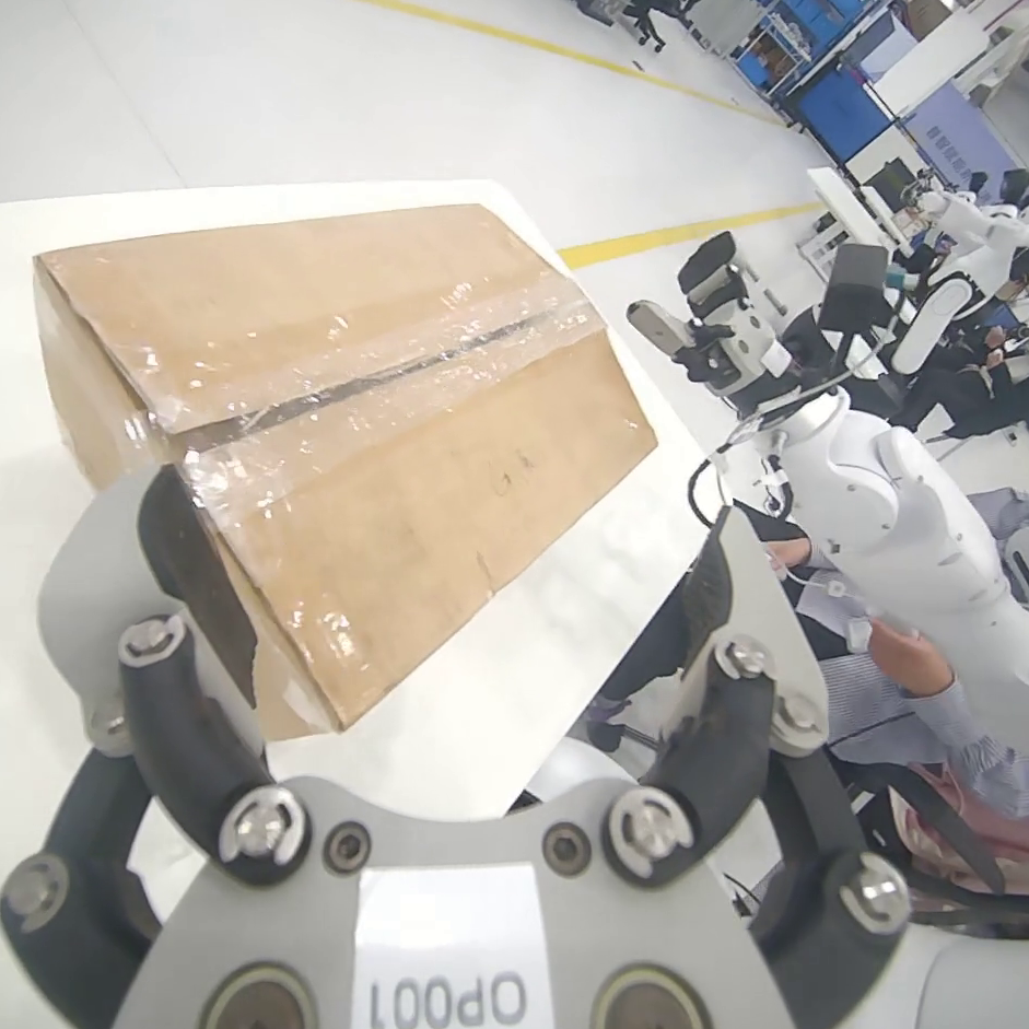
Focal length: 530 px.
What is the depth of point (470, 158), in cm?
208.0
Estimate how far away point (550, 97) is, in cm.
282.8
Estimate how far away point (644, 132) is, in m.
3.498
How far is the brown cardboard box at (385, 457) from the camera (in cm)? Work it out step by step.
True span ≈ 23.2 cm
Edge pixels: (227, 229), (485, 602)
Span in pixels = √((485 - 227)² + (602 - 229)²) = 454 px
Depth = focal length × true span / span in pixels = 530 × 23.2 / 454 = 27.1 cm
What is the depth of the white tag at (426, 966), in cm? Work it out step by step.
True span ≈ 1.9 cm
Edge pixels: (355, 966), (547, 966)
Span in pixels = 547 - 355 = 192 px
Depth = focal length × true span / span in pixels = 530 × 1.9 / 192 = 5.2 cm
